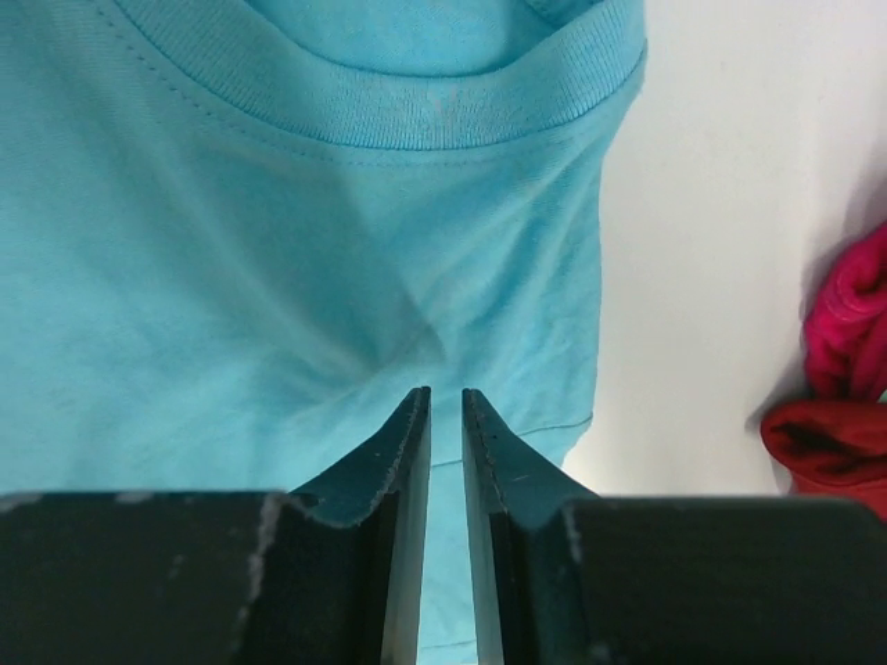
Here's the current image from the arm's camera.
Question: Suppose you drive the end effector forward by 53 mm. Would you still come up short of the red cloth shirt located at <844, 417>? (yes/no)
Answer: No.

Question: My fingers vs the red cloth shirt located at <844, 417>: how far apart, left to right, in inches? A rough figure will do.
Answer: right: 6

